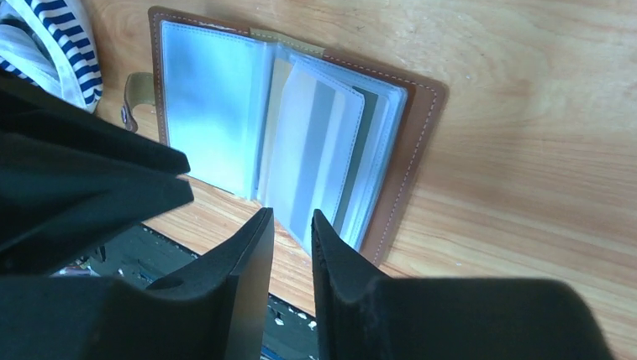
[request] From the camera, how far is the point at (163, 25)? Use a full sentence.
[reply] The point at (163, 25) appears at a camera distance of 7 inches.
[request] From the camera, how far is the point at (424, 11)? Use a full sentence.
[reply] The point at (424, 11) appears at a camera distance of 6 inches.
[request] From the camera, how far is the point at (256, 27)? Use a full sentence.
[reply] The point at (256, 27) appears at a camera distance of 7 inches.
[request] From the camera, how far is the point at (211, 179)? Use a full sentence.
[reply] The point at (211, 179) appears at a camera distance of 9 inches.
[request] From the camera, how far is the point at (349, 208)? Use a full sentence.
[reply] The point at (349, 208) appears at a camera distance of 7 inches.
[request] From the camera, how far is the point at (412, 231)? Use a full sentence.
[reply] The point at (412, 231) appears at a camera distance of 7 inches.
